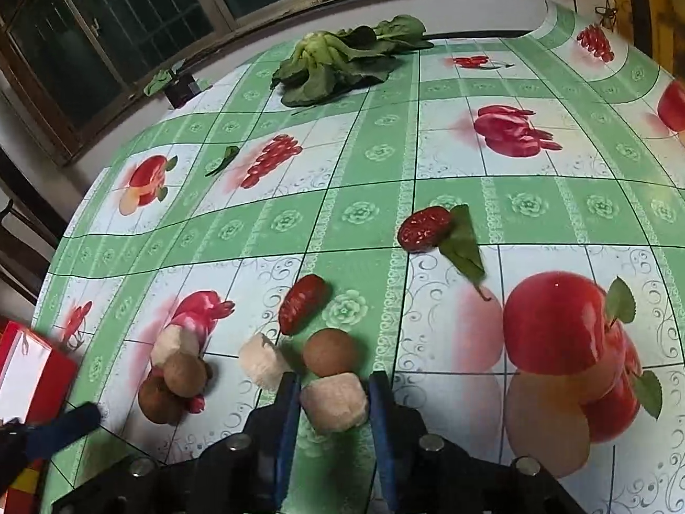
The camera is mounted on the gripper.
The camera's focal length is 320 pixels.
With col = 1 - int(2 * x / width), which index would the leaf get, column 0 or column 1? column 0
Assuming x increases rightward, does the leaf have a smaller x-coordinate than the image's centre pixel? no
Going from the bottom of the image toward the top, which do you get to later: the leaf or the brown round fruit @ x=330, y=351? the leaf
